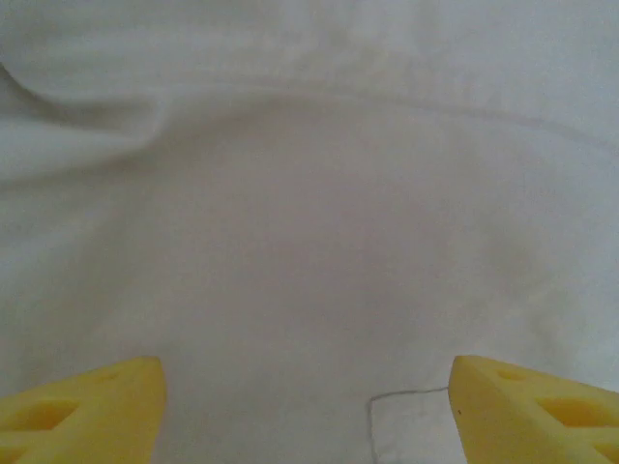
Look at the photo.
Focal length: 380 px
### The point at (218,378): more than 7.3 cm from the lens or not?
Yes.

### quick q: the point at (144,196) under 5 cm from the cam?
No.

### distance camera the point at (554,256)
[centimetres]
Roughly 12.2 cm.

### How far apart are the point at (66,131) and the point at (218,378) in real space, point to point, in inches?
Roughly 3.2 in in a straight line.

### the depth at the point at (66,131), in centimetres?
Maybe 9.9 cm.

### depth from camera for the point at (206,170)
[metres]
0.105 m or so.

